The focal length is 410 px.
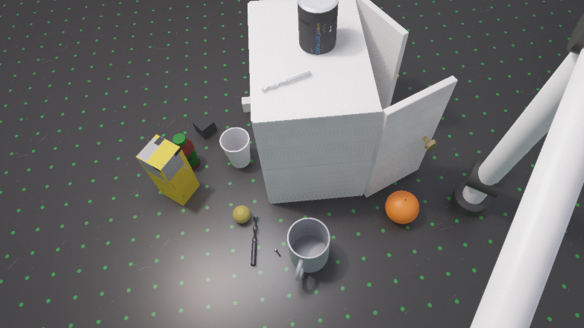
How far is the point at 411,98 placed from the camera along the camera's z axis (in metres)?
0.736

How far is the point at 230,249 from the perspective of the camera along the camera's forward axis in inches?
38.00

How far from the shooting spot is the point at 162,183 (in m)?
0.952

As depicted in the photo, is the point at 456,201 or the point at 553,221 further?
the point at 456,201

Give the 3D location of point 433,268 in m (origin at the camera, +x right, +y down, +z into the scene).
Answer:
(0.319, 0.236, 0.920)

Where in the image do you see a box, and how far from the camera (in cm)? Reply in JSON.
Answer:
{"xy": [168, 169], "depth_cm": 89.8}

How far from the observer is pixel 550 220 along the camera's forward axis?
1.357 ft

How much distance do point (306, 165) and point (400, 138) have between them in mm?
202

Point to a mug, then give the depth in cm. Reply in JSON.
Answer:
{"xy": [308, 244], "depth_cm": 95.8}

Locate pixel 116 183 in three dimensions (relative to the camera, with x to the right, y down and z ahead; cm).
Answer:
(-45.6, 4.9, 107.0)

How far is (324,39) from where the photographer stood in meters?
0.762

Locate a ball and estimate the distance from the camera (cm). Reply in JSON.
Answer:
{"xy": [241, 214], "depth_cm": 96.4}

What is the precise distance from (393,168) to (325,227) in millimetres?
221

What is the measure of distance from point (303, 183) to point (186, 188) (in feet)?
0.953

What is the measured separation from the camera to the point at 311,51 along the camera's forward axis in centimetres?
78.8

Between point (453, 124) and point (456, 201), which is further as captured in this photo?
point (453, 124)

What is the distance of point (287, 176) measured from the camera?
90.3 cm

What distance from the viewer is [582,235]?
3.093ft

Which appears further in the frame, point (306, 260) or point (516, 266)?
point (306, 260)

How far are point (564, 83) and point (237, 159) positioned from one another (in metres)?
0.702
